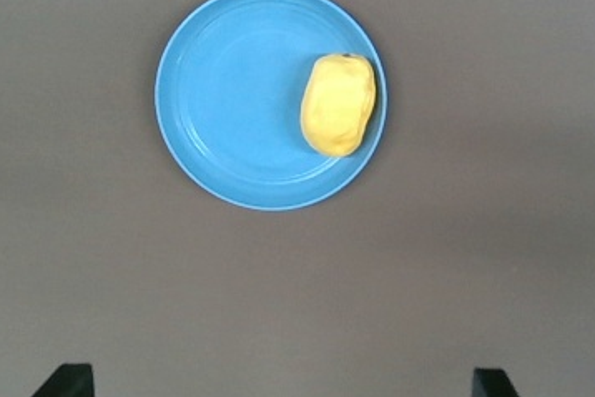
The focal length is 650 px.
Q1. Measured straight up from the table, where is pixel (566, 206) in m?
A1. 0.000

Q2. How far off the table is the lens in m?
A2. 0.570

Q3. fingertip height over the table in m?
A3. 0.428

